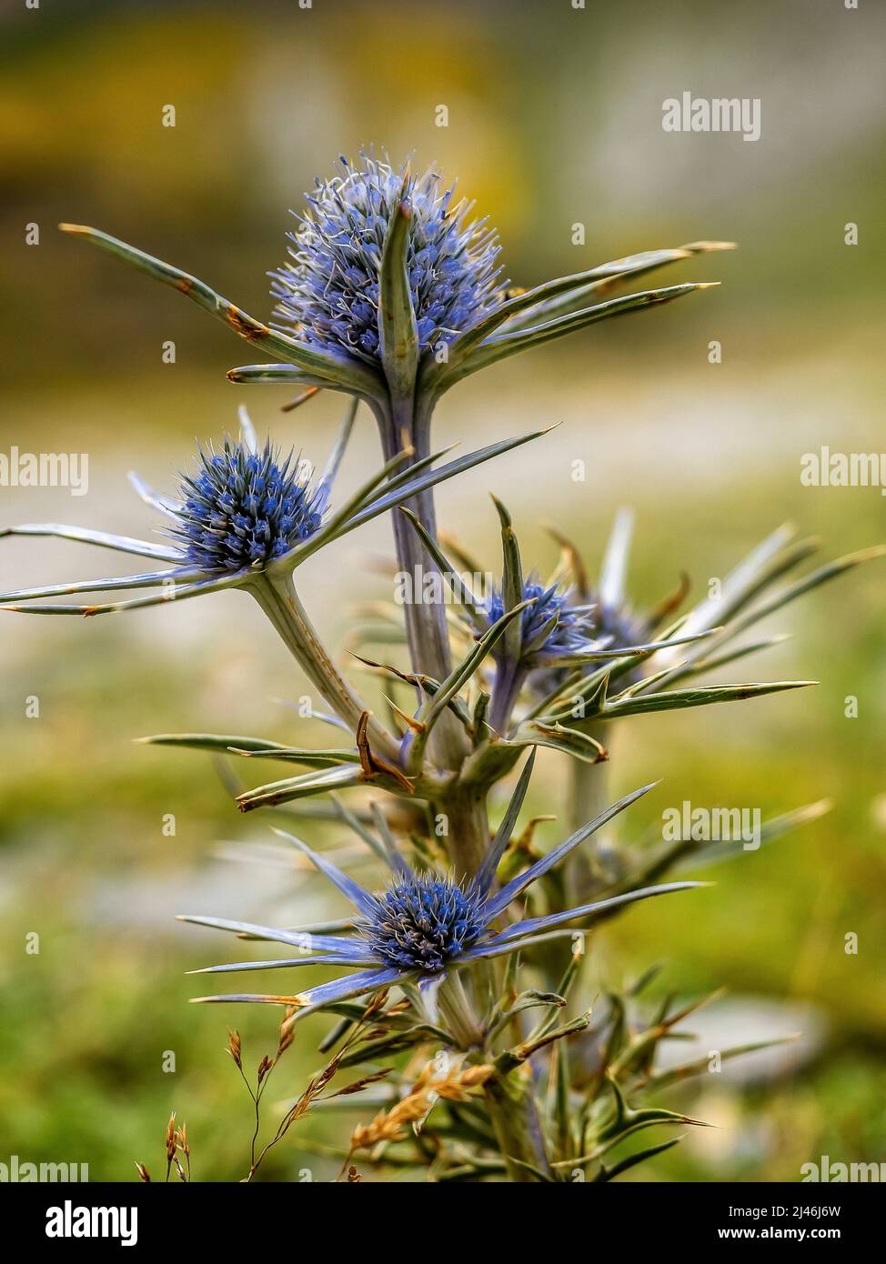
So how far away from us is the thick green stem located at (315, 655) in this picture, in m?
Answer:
It's roughly 0.130 m from the lens.
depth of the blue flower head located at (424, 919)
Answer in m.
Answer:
That's 0.129 m.
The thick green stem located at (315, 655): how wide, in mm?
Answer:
Around 3 mm across.
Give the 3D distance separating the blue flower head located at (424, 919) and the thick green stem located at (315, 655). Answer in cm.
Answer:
Roughly 2.7 cm.
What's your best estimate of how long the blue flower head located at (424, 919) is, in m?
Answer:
0.049 m or so.
